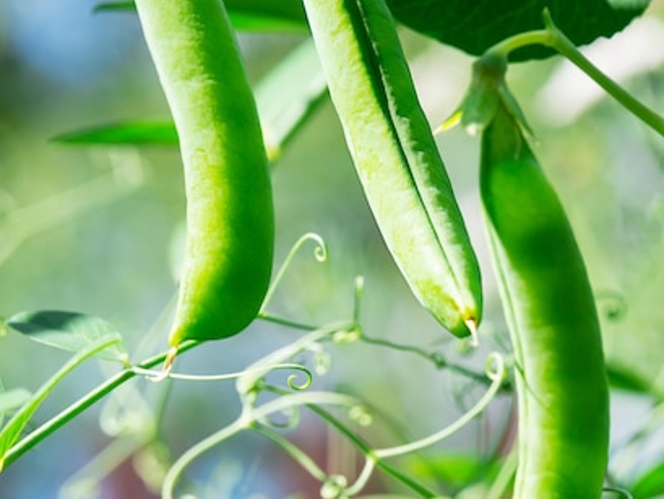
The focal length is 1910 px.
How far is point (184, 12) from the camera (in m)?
0.281
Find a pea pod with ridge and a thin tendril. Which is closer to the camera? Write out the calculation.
Pea pod with ridge: at (205, 124), depth ~ 27.8 cm
Thin tendril: at (457, 425), depth ~ 32.2 cm
Comparison: 27.8 < 32.2
Closer to the camera: pea pod with ridge
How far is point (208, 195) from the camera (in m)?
0.277
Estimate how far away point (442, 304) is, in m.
0.264
